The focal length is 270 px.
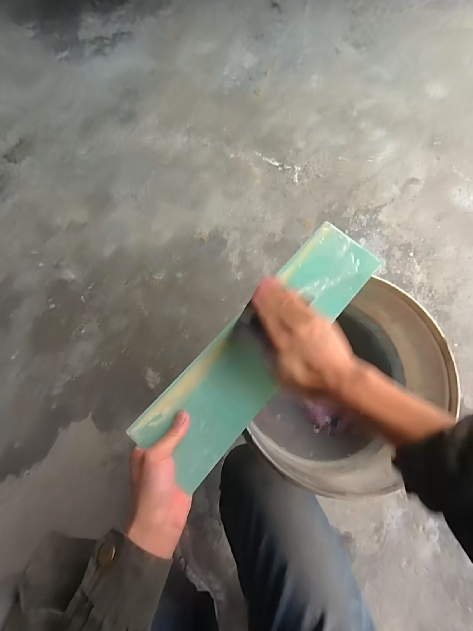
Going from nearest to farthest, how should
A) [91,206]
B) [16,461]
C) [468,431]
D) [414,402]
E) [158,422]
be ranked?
[468,431], [414,402], [158,422], [16,461], [91,206]

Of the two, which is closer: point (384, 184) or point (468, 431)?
point (468, 431)

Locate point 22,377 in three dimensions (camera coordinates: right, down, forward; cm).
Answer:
(-54.3, 15.8, 69.3)

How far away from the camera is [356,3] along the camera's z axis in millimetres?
1046

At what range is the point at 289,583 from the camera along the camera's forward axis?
356 mm

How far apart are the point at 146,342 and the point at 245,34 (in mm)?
1128

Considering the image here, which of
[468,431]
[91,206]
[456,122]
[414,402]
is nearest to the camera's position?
[468,431]

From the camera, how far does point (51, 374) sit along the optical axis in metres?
0.698

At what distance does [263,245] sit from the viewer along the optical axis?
806 mm

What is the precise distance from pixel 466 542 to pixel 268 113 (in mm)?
1098

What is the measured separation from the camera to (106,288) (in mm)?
768

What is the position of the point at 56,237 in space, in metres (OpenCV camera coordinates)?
(-0.522, -0.226, 0.792)

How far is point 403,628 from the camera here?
580 mm

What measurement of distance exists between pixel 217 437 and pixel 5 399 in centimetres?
64.3

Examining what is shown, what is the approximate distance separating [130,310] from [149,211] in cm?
30.5

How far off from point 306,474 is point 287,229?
65.8cm

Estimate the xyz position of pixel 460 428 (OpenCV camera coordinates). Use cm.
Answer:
(18.5, 9.4, 22.5)

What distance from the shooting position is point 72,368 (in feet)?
2.341

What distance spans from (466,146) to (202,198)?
0.864m

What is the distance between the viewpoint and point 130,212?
32.08 inches

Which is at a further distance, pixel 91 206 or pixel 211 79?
pixel 211 79

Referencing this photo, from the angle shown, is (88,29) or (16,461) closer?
(16,461)

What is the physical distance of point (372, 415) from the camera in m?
0.266
